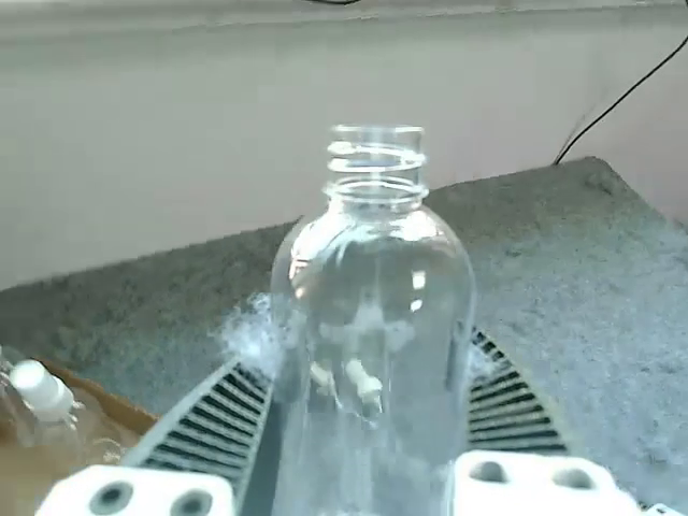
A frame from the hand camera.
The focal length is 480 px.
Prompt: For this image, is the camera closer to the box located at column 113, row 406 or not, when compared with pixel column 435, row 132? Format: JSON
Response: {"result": true}

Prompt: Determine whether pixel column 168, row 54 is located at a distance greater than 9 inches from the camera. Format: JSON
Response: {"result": true}

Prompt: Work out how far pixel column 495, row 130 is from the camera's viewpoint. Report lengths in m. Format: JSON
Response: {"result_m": 0.584}

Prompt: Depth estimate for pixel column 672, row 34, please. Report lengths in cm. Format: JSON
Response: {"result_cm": 58.0}

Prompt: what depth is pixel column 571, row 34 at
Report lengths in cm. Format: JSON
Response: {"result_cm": 52.0}

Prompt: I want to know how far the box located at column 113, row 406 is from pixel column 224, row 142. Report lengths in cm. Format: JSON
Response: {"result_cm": 25.1}

